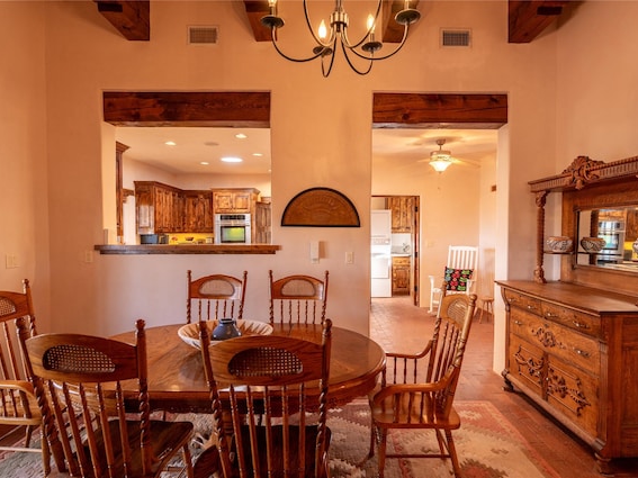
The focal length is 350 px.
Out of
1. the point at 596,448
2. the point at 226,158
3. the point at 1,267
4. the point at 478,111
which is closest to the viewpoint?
the point at 596,448

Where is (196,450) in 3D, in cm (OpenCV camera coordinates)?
(-77, 133, 220)

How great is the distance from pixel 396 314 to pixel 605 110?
13.4 feet

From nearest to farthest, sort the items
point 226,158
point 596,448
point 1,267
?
1. point 596,448
2. point 1,267
3. point 226,158

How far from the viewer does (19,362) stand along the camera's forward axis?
2.85 meters

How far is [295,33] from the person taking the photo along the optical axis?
2977 millimetres

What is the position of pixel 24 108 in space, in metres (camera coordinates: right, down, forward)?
(-2.34, -1.04, 2.77)

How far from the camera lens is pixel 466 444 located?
221 centimetres

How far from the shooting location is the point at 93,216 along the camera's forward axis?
9.95ft

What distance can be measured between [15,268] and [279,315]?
81.9 inches

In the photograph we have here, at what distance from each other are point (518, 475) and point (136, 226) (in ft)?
19.5

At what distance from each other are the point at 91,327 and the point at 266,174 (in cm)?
485

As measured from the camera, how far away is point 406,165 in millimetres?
6211

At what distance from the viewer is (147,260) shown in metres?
3.03

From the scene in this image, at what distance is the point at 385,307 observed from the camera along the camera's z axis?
6.48m

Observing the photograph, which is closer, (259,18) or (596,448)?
(596,448)

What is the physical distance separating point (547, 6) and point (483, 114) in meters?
0.83

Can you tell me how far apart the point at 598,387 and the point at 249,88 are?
127 inches

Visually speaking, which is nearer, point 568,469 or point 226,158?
point 568,469

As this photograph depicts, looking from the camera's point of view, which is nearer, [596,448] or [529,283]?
[596,448]

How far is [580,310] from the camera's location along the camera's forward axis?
2.04m

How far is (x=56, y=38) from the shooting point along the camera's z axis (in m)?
2.97

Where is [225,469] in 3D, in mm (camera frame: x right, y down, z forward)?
(-316, 779, 1177)
